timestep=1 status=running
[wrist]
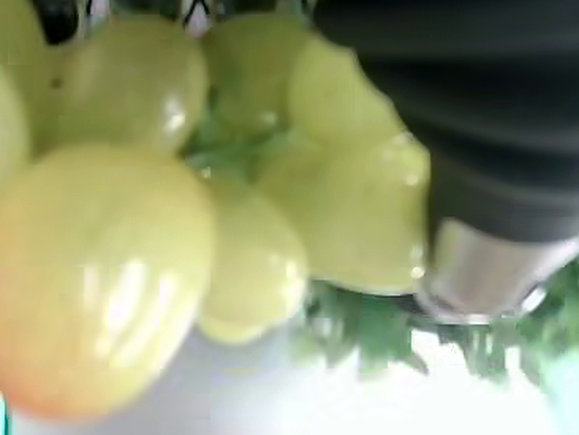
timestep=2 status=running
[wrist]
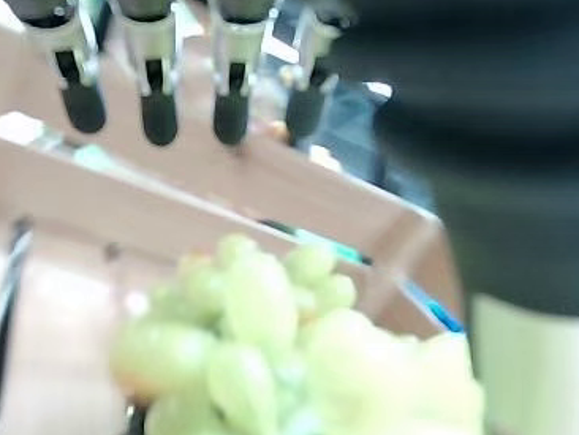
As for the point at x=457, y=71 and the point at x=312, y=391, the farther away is the point at x=312, y=391.
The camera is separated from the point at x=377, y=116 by 71 millimetres.
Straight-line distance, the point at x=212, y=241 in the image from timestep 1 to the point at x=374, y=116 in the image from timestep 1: 40 millimetres.
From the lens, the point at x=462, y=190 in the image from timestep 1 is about 76 millimetres away.
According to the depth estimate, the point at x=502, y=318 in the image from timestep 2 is 78 millimetres from the camera.
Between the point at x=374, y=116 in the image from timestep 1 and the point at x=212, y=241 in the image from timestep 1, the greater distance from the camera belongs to the point at x=374, y=116 in the image from timestep 1.
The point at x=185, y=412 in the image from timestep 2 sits 114 millimetres from the camera.
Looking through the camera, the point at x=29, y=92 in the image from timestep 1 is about 76 millimetres away.
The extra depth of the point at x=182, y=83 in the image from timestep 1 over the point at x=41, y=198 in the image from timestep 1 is 25 millimetres.
